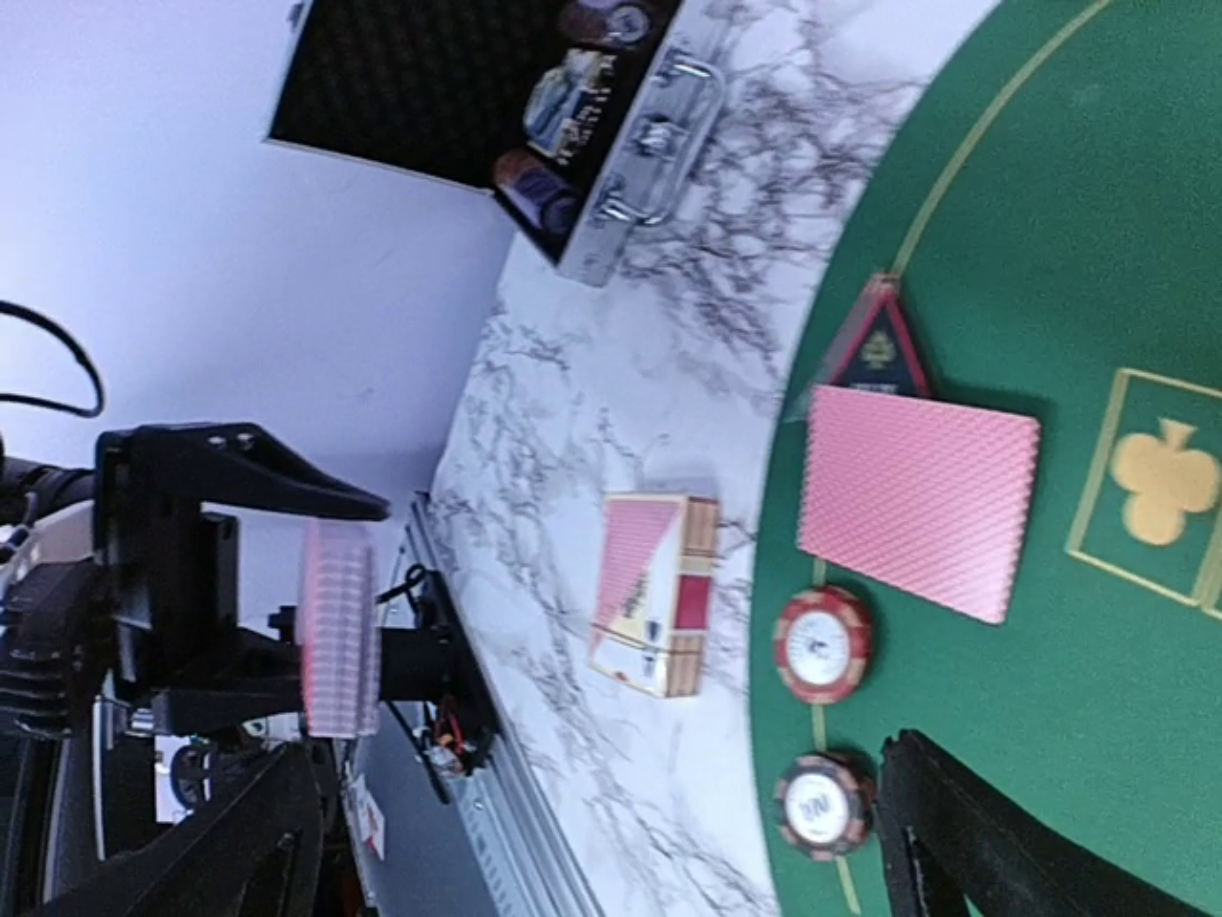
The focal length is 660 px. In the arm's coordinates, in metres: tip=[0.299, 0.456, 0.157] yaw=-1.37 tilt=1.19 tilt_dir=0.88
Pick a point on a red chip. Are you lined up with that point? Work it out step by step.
Red chip: at (825, 639)
Where the gripper would land, going straight down: (992, 705)
Error right in the picture ≈ -0.057 m
Error up in the picture ≈ 0.029 m
Picture right, in the arm's axes = (cos(yaw), sin(yaw)) = (cos(-1.37), sin(-1.37)) = (0.199, -0.980)
Picture up, in the arm's axes = (-sin(yaw), cos(yaw)) = (0.980, 0.199)
Move = error right × picture right + error up × picture up = -0.057 × (0.199, -0.980) + 0.029 × (0.980, 0.199) = (0.017, 0.062) m
Goal = tip + move = (0.299, 0.456) + (0.017, 0.062) = (0.316, 0.518) m
Length of the move = √(0.017² + 0.062²) = 0.064 m
Lined up (within 0.02 m)? 0.064 ≥ 0.02, so no
